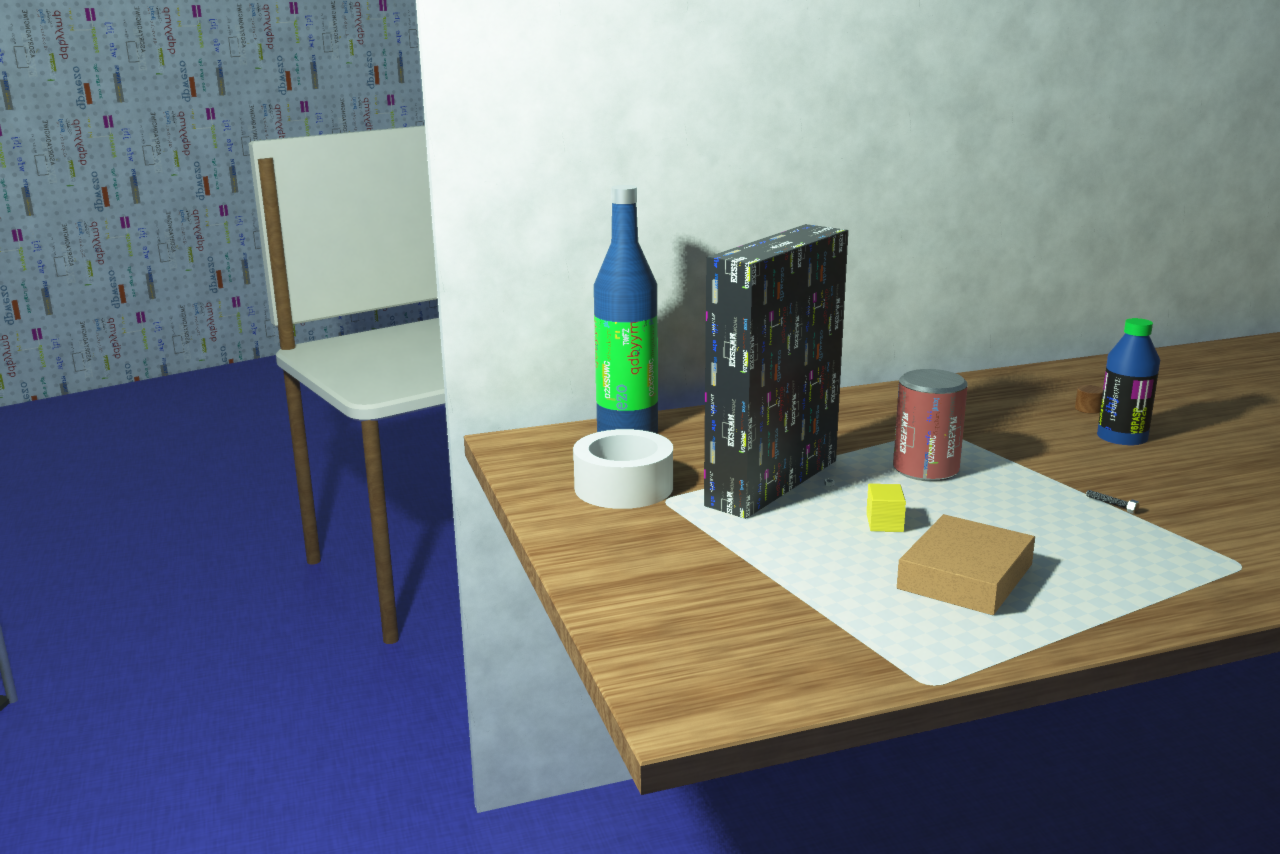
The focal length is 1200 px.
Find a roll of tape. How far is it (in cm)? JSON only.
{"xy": [623, 476], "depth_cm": 126.6}
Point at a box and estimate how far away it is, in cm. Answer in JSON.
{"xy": [772, 365], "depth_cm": 122.6}
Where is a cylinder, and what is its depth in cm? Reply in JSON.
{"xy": [1089, 399], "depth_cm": 152.5}
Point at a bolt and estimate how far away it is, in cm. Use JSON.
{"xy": [1129, 505], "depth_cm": 125.3}
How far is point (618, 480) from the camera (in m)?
1.268
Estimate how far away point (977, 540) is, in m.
1.132
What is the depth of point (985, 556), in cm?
110.2
